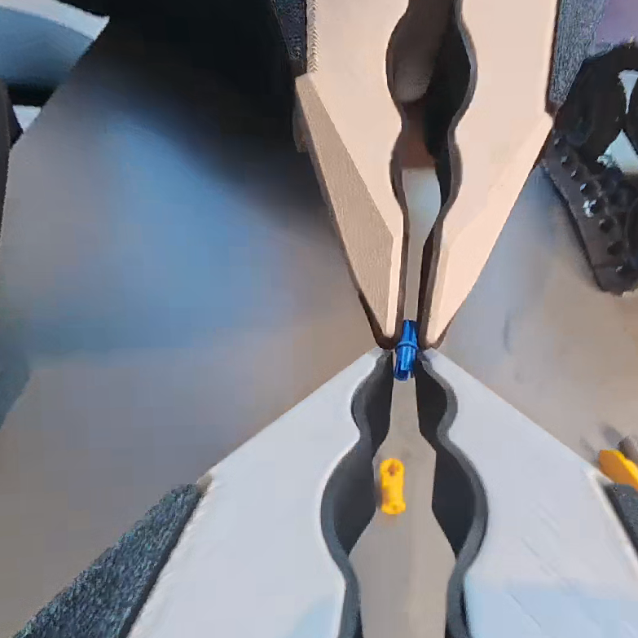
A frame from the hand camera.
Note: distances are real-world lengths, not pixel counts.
> What distance separates pixel (370, 76) from pixel (367, 147)? Answer in a sentence.
A straight line from pixel (370, 76) to pixel (367, 147) would be 0.7 inches long.
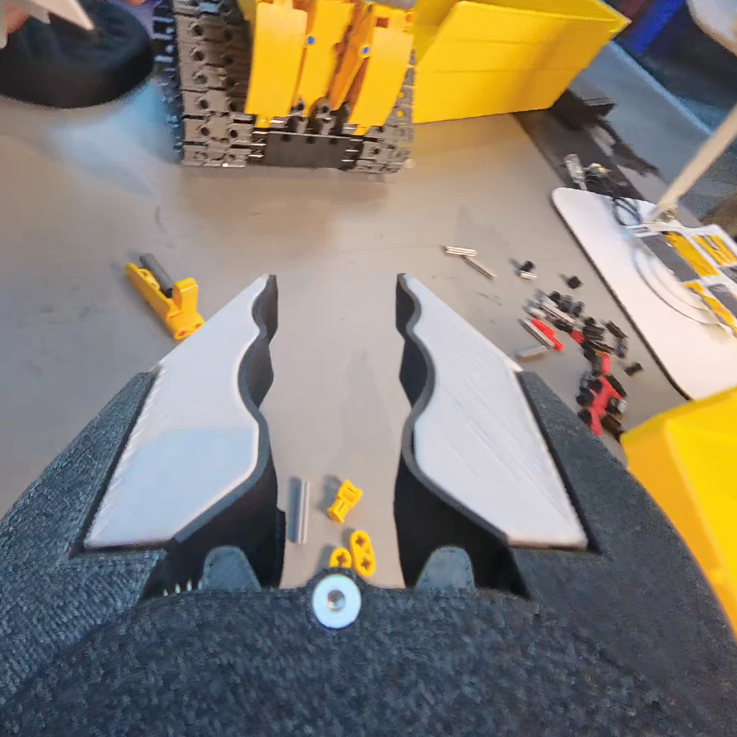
> What distance separates the grey pin at (298, 511) from pixel (135, 315)? Answer in a sentence.
A straight line from the grey pin at (298, 511) to pixel (135, 315) would be 4.5 inches long.
